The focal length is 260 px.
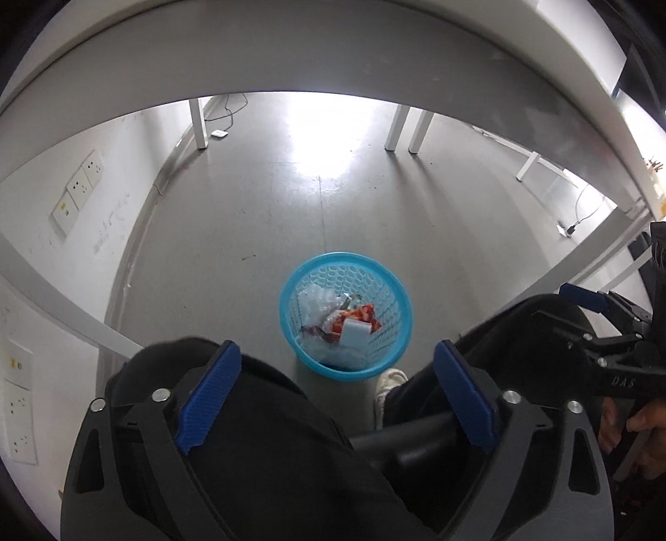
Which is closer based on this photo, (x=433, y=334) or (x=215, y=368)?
(x=215, y=368)

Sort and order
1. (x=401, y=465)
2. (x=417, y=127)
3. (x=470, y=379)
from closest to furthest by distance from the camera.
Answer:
(x=470, y=379) < (x=401, y=465) < (x=417, y=127)

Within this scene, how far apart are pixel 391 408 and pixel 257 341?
0.390m

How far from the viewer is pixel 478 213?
1127 mm

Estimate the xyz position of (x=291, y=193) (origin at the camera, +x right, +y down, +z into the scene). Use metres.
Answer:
(-0.176, -0.329, 0.972)

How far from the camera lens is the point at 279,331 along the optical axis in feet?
2.259

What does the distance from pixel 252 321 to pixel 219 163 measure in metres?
0.785

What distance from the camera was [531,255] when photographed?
3.493 ft

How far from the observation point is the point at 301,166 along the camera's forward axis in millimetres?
1072

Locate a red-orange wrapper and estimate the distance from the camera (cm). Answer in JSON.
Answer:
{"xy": [362, 314], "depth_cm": 58.3}

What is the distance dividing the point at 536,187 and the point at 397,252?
1753 millimetres

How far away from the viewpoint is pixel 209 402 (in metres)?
0.081

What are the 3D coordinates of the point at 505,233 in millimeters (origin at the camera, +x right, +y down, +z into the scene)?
(872, -220, 1100)

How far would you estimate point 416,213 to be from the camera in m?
1.029

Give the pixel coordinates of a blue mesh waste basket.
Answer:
[397, 329]

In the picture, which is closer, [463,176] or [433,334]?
[433,334]

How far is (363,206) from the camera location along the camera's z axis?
39.18 inches

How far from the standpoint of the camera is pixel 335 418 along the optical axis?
1.935 ft

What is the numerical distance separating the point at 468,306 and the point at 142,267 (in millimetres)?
1153
